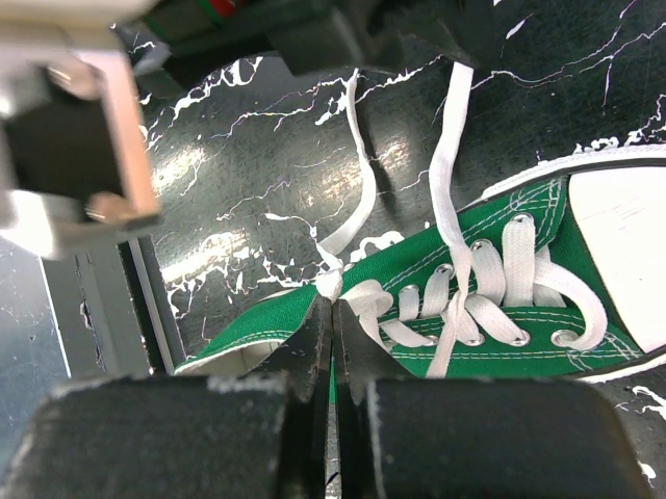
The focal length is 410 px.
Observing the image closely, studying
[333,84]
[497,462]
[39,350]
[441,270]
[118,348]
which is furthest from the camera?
[39,350]

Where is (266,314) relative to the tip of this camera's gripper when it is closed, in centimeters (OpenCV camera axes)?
(-3.5, 1.2, 6.2)

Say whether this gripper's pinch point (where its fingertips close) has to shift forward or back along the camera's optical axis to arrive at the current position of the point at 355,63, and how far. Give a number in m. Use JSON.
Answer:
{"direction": "back", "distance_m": 0.069}

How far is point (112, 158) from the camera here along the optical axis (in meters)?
0.07

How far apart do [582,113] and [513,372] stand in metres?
0.12

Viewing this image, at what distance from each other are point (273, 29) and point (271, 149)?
0.19 meters

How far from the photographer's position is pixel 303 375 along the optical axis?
78 mm

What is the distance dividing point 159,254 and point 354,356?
28.1cm

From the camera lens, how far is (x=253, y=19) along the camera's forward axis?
8.1cm

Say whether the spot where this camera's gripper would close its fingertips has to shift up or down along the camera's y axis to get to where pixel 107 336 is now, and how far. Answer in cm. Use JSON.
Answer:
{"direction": "down", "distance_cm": 5.5}

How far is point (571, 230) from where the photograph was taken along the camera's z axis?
14.8cm

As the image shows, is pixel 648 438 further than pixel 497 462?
Yes

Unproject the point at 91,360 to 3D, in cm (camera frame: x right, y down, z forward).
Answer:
(-23.1, 10.0, 37.9)

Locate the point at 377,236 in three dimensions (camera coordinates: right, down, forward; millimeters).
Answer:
(23, -10, 234)

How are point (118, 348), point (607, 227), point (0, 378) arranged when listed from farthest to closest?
point (0, 378), point (118, 348), point (607, 227)

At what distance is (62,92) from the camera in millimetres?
63

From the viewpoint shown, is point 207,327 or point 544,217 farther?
point 207,327

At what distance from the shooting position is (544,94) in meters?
0.19

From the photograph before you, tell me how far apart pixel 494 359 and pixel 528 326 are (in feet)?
0.07

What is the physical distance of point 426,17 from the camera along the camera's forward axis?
0.342 feet

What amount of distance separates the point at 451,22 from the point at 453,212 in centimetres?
7.8

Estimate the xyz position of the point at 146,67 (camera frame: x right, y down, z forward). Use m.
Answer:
(-0.057, -0.056, 0.121)

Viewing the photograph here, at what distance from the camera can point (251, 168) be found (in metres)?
0.28

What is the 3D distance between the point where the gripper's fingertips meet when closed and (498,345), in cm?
7.3

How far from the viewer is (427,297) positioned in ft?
0.52

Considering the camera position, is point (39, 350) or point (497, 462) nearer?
point (497, 462)

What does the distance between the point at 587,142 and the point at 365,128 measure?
4.38 inches
